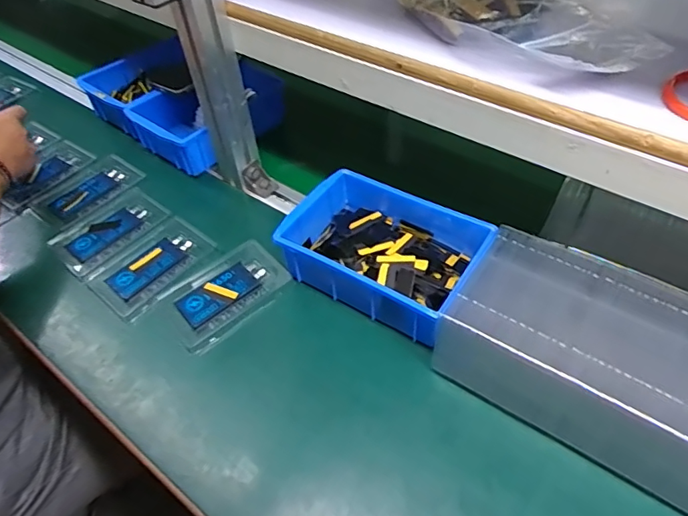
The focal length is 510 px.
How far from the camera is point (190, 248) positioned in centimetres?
59.2

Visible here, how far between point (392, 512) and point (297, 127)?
63.1cm

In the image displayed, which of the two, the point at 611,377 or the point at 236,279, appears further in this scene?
the point at 236,279

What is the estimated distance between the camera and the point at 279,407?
47.1 cm

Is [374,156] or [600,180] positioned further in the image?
[374,156]

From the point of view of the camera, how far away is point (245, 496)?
16.54 inches

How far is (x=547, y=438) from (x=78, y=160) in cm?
66.4

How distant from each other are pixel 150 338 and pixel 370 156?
545mm

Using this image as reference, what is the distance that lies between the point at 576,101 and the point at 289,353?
13.28 inches

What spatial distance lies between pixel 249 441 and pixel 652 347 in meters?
0.34

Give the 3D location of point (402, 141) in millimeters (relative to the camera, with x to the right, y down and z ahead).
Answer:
(105, -211, 918)

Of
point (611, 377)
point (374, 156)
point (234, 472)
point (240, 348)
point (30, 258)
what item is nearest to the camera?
point (611, 377)

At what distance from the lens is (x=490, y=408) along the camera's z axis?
466 mm

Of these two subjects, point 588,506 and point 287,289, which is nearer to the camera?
point 588,506

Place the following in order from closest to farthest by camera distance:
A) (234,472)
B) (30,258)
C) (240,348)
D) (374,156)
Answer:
1. (234,472)
2. (240,348)
3. (30,258)
4. (374,156)

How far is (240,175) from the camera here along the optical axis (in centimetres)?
64.8

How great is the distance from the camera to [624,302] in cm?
41.8

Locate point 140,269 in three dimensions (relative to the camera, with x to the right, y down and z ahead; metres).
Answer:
(-0.229, 0.012, 0.574)

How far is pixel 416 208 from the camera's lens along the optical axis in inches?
23.04

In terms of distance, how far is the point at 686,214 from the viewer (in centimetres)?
35.8

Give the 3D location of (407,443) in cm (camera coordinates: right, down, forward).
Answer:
(5.5, 16.2, 45.1)

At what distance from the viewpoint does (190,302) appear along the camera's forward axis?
0.54 m

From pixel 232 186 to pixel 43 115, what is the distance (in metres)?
0.35
